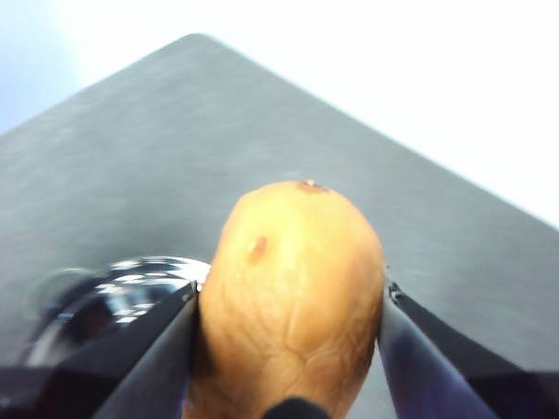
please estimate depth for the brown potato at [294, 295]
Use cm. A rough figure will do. 10 cm
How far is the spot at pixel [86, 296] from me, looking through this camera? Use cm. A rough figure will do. 43 cm
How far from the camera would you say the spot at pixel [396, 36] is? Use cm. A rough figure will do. 68 cm
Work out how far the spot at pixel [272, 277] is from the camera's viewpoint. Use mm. 98 mm
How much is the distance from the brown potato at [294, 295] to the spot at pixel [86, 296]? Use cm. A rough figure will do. 40 cm
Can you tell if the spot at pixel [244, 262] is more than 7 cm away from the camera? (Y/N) Y
